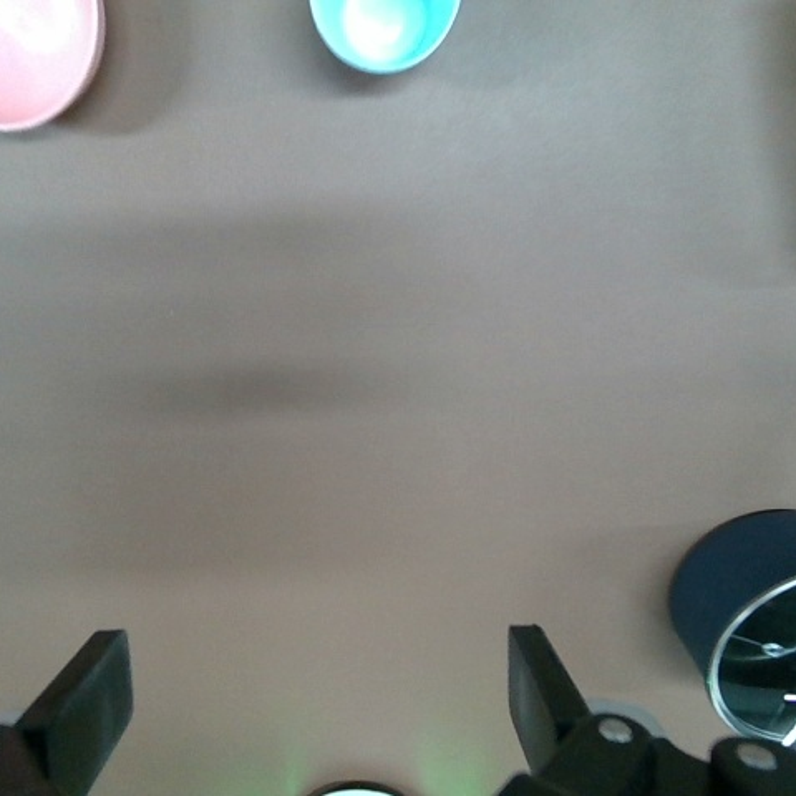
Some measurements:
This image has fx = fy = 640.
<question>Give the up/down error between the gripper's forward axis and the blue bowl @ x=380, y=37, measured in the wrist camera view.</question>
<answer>In the gripper's frame, the blue bowl @ x=380, y=37's up/down displacement from the approach line is 25.8 centimeters up.</answer>
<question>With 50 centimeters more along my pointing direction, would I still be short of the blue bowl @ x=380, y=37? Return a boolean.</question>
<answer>False</answer>
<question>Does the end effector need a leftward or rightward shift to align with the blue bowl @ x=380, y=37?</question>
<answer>In this image, the blue bowl @ x=380, y=37 sits on the gripper's right.</answer>
